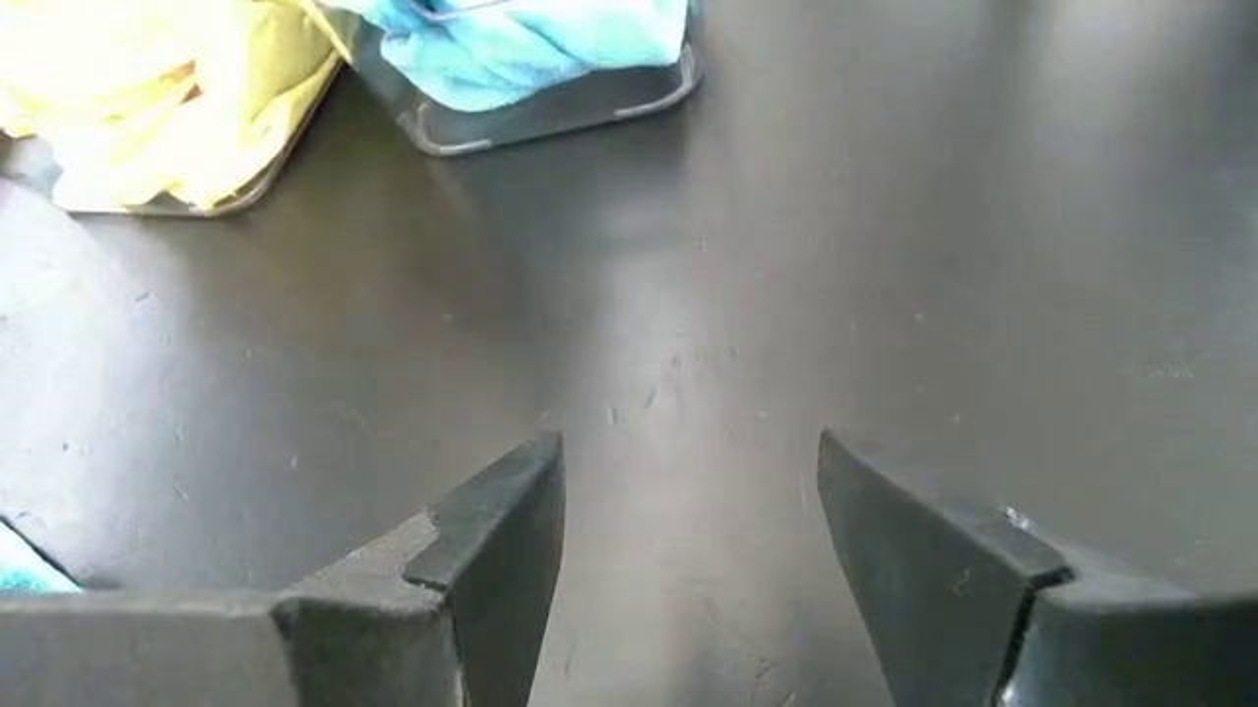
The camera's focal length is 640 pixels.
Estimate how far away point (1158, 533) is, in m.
0.172
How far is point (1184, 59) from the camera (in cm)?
25.1
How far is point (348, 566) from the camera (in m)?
0.064
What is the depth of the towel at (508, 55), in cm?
28.0
